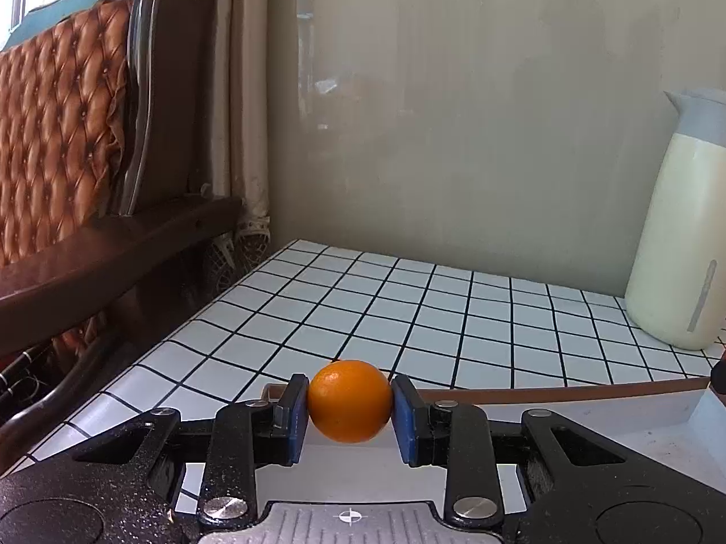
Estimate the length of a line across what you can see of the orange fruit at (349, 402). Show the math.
Physical size: about 2.8 cm
Endpoints: (349, 360), (349, 443)
Apparent size = 443 - 360 = 83 px
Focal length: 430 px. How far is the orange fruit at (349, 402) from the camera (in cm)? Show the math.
Depth = focal length * physical size / apparent size = 430 * 2.8 / 83 = 14.5 cm
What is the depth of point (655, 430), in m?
0.249
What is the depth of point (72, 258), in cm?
32.4
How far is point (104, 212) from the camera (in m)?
0.429
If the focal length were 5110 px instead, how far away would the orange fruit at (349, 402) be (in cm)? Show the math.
Depth = focal length * physical size / apparent size = 5110 * 2.8 / 83 = 172.4 cm
